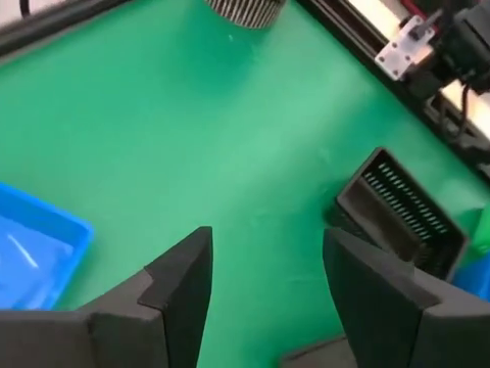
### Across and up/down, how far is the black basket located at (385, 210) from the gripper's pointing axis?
Go 0.18 metres to the right and 0.12 metres down.

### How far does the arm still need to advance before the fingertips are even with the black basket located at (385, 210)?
Approximately 0.30 metres.

